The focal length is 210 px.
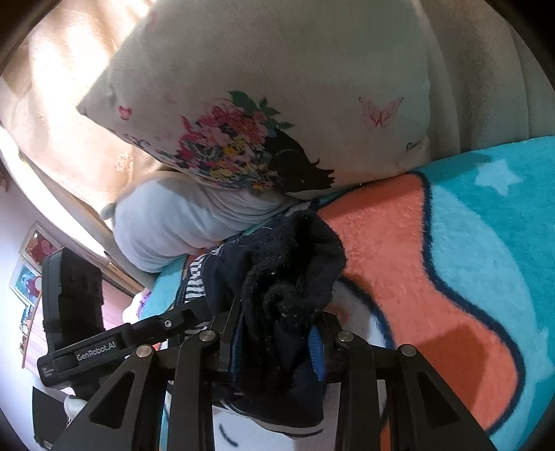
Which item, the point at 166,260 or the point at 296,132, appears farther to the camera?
the point at 166,260

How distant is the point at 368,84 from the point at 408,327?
6.86 inches

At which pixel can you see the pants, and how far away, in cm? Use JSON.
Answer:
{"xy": [291, 274], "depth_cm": 10.8}

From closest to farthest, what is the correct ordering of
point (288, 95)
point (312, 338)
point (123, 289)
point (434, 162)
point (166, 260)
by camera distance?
point (312, 338) < point (288, 95) < point (434, 162) < point (166, 260) < point (123, 289)

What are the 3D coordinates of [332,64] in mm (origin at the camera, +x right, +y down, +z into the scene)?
(38, -111, 99)

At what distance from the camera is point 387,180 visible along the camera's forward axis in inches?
7.98

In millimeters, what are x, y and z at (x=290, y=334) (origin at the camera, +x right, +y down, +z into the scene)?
(8, 48, 99)

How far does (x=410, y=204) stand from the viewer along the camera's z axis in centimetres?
17.0

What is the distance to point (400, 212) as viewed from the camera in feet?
0.57

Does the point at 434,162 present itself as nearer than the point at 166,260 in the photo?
Yes

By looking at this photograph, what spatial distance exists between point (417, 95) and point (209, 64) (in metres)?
0.16

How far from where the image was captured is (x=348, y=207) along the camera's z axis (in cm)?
22.0

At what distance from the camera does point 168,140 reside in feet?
0.57

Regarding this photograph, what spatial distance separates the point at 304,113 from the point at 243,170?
88 mm

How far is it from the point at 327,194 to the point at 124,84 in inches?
9.94

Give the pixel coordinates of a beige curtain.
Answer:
(52, 87)

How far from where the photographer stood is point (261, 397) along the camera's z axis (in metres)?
0.10

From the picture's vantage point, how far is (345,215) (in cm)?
21.6

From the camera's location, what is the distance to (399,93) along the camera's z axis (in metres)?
0.11
